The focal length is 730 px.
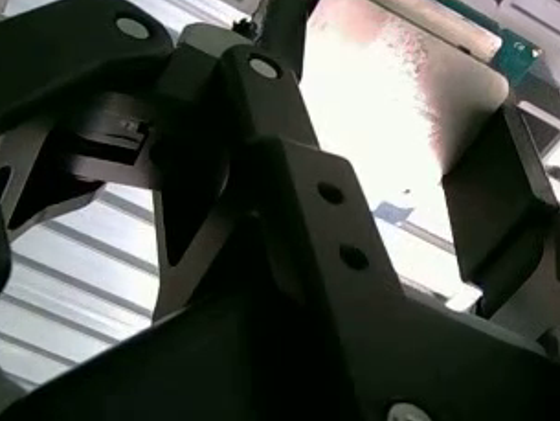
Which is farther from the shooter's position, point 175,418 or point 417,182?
point 417,182

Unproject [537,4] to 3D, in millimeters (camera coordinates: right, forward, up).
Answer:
(123, 331, 98)

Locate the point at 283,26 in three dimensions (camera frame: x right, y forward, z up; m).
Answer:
(0.001, 0.132, 0.034)

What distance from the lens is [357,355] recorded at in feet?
0.231

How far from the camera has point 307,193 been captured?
87 mm

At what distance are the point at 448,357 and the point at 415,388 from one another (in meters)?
0.015

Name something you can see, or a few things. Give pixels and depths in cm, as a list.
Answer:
- cpu (404, 85): 14.2 cm

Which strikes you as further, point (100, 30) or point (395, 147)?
point (395, 147)

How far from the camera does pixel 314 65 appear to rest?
0.140m

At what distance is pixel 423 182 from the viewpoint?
6.22 inches

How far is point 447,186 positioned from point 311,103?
0.118ft

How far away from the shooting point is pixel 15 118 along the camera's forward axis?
87 millimetres

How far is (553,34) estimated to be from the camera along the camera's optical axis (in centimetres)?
33.8

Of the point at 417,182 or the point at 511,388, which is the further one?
the point at 417,182

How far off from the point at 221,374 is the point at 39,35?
53 millimetres

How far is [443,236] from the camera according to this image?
450 millimetres

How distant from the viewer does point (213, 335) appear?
0.253ft
